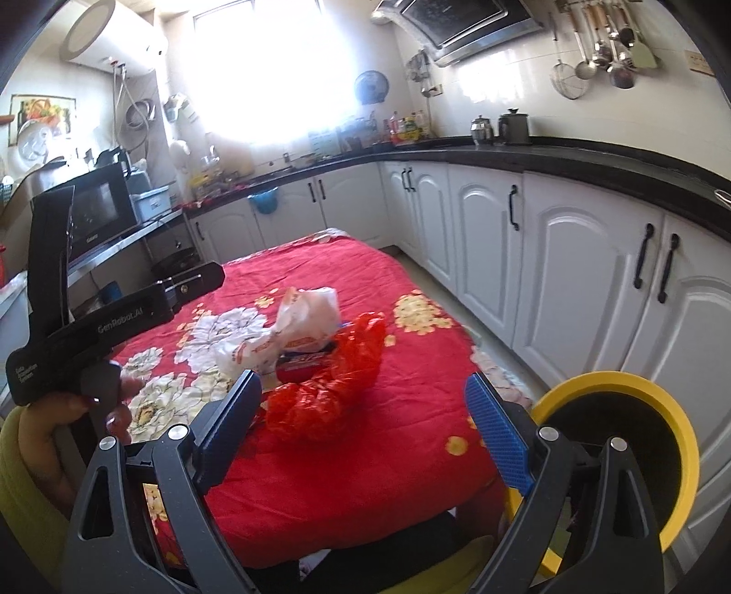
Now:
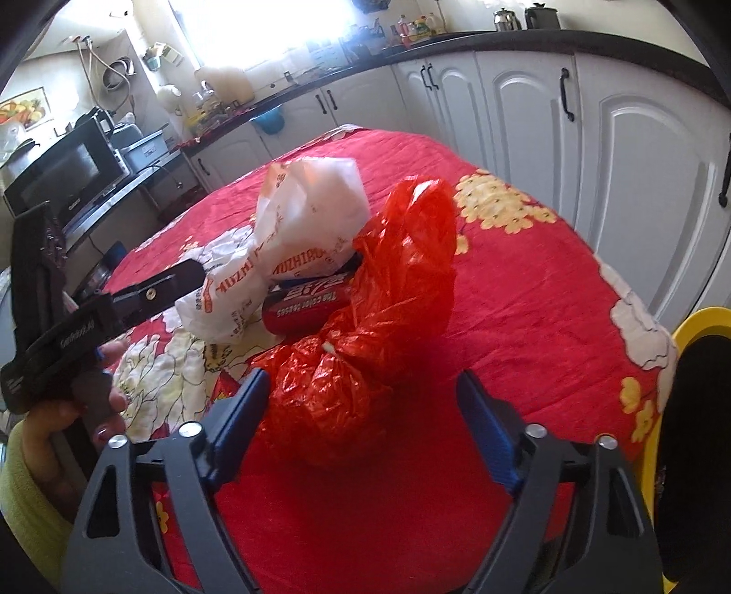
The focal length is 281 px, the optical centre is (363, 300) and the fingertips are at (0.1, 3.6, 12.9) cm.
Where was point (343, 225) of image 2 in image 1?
[326, 326]
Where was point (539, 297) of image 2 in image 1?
[427, 370]
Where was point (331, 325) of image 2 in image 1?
[320, 376]
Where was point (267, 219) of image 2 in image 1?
[285, 317]
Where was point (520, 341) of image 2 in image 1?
[413, 391]
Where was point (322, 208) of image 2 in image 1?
[316, 316]
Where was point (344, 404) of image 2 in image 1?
[331, 410]
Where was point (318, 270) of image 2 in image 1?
[310, 348]
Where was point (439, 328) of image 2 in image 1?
[371, 384]
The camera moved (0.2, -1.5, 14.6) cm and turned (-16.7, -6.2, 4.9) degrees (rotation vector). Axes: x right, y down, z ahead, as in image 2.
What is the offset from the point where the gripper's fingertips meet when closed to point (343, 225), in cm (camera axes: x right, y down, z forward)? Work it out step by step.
Same point in image 1: (326, 326)
Lens distortion: too large to triangulate
Estimated depth ≈ 15.6 cm
Right of the camera = (x - centre x) · depth / focal length = (343 - 363) · 15.6 / 281 = -1.1 cm
Down from the camera = (y - centre y) · depth / focal length = (225 - 300) · 15.6 / 281 = -4.2 cm
Offset = (right, down, depth) - fingertips = (-1.1, -4.2, 15.6) - (0.1, 3.6, 12.9) = (-1.2, -7.8, 2.7) cm
Between the fingers? no
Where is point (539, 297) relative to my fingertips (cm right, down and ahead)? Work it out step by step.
Same point in image 1: (427, 370)
Lens distortion: too large to triangulate
Estimated depth ≈ 13.3 cm
Right of the camera ≈ 9.7 cm
Down from the camera ≈ -0.1 cm
Offset = (right, down, depth) - fingertips = (9.7, -0.1, 13.3) - (0.1, 3.6, 12.9) = (9.6, -3.7, 0.4) cm
Between the fingers? no
